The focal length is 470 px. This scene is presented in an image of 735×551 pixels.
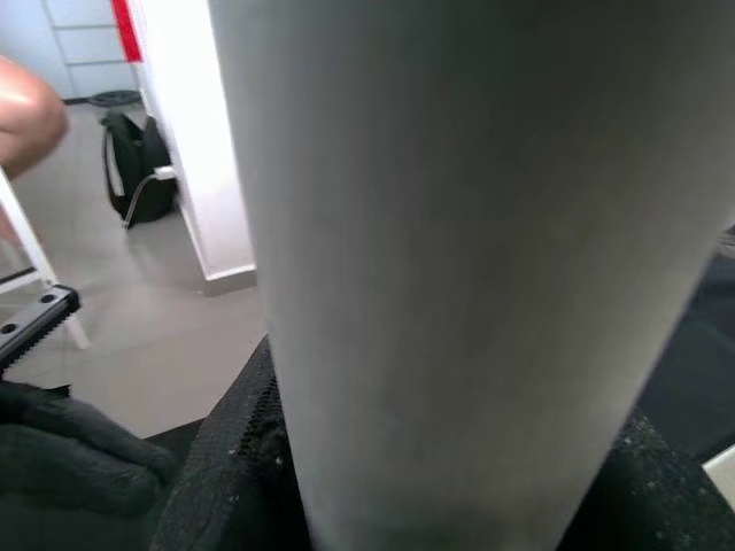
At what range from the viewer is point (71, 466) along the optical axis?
0.162 meters

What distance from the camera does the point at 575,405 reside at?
54 millimetres

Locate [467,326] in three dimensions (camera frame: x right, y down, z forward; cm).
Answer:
(0.9, 0.5, 4.7)

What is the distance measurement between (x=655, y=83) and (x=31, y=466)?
197mm

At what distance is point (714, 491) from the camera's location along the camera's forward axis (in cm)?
6.0

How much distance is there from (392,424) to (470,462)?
0.037ft

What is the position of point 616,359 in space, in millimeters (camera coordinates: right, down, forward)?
(27, 10, 51)

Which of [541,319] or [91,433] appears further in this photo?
[91,433]

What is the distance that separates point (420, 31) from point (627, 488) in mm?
61

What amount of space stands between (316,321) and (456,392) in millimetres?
17

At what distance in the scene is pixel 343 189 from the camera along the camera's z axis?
42 millimetres

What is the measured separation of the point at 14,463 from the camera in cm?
15.3

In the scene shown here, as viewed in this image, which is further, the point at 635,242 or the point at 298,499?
the point at 298,499

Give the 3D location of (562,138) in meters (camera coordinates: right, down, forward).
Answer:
(0.015, -0.011, 0.038)

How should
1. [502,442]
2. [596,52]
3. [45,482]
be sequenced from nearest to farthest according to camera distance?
[596,52], [502,442], [45,482]

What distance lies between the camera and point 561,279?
1.73 inches

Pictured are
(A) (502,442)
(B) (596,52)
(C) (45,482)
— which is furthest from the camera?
(C) (45,482)

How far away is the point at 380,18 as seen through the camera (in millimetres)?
36

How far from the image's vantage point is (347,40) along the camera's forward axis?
0.037 m

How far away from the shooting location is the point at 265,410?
6.5 cm

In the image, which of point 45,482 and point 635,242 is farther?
point 45,482
